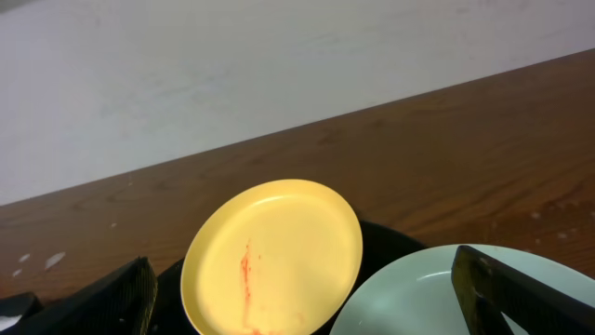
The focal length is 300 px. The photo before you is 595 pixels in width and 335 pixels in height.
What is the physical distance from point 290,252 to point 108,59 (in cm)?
49.1

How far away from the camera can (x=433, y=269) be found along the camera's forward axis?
23.8 cm

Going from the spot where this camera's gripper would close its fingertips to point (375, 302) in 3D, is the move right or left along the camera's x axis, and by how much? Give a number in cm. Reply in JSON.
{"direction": "right", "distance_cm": 6.3}

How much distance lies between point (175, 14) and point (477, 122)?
514 mm

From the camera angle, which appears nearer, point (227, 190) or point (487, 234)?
point (487, 234)

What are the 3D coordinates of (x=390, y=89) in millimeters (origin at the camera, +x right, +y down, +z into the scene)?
(188, -151, 593)

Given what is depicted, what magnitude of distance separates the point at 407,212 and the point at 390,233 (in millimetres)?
42

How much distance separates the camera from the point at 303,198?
0.34m

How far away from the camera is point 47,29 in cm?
51.5

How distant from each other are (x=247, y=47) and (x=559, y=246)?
1.611 ft

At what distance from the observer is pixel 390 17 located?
21.16 inches

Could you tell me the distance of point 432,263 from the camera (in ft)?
0.78

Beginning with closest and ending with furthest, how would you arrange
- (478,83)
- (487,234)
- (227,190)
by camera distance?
(487,234)
(227,190)
(478,83)

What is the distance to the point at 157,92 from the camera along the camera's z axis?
56.5 cm

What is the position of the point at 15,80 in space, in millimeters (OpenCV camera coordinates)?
(-525, -161, 561)

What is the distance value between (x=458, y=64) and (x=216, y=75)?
18.25 inches

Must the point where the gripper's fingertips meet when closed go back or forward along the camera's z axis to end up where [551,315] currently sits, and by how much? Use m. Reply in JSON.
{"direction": "back", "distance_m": 0.036}

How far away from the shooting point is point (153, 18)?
1.646 feet

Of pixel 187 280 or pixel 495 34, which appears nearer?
pixel 187 280

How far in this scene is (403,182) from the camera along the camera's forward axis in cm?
38.1

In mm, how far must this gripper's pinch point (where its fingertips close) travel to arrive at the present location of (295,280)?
199

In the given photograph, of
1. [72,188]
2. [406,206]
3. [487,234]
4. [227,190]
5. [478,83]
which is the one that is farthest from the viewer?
[72,188]

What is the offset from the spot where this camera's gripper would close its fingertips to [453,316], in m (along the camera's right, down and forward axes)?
(0.115, 0.074, 0.122)

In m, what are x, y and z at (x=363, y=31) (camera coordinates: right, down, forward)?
(0.121, -0.240, 0.534)

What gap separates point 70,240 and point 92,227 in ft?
0.12

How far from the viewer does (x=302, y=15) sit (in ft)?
1.63

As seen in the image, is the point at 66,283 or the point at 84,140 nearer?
the point at 66,283
